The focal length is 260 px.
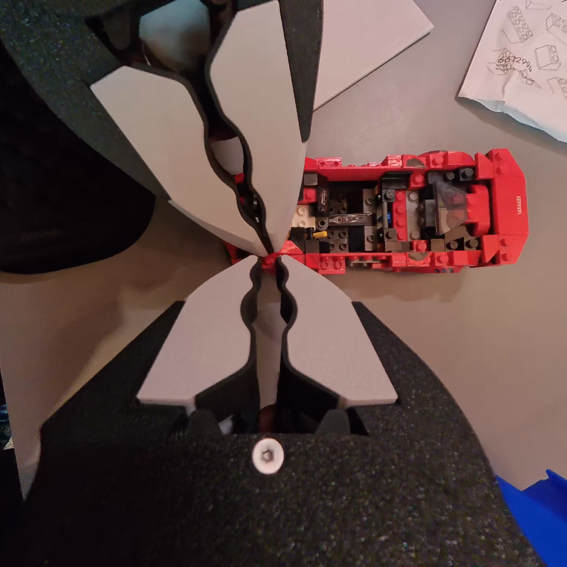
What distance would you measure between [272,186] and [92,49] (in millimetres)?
68

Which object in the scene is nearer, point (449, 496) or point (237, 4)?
point (449, 496)

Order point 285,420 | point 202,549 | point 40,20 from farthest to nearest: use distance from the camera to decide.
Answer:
point 285,420 → point 40,20 → point 202,549

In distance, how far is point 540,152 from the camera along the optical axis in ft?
0.60

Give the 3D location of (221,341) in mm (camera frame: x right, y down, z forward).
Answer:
(-19, 17, 78)

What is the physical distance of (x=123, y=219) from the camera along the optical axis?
0.510ft

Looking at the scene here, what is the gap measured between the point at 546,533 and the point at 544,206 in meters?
0.18

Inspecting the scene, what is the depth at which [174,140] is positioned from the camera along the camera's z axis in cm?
8.8

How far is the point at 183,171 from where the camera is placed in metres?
0.10

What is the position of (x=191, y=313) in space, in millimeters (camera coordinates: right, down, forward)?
(-32, 10, 88)

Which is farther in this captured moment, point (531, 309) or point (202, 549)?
point (531, 309)

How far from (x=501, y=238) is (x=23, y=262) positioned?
0.28 meters

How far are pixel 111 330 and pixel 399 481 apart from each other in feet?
0.58

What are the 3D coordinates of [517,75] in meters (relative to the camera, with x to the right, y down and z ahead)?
(0.153, -0.138, 0.174)

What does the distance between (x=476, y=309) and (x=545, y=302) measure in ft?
0.15

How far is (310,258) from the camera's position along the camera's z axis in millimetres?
148

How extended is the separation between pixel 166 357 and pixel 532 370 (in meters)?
0.22

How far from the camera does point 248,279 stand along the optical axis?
0.10m

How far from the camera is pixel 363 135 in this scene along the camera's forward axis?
0.18 metres

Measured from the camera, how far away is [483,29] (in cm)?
18.3

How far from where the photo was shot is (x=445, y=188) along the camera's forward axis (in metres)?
0.15

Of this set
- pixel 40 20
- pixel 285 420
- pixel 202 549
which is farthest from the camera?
pixel 285 420

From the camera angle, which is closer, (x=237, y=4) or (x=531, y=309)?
(x=237, y=4)
